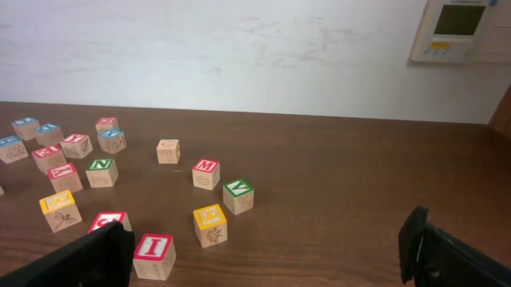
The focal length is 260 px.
the green-faced cube near <238, 190> real width	4.2 cm
the green-faced cube near <238, 190> distance from lens	32.9 cm
est. distance the green-faced cube near <238, 190> to the yellow-faced cube near <210, 222>	6.0 cm
